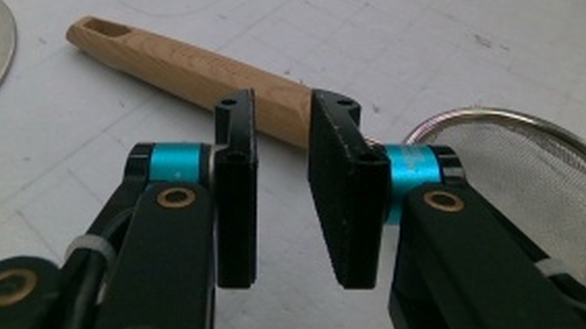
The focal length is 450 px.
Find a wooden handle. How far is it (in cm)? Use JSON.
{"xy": [187, 71], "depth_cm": 16.3}
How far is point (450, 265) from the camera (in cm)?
5.7
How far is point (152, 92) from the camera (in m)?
0.179
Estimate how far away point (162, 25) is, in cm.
20.9
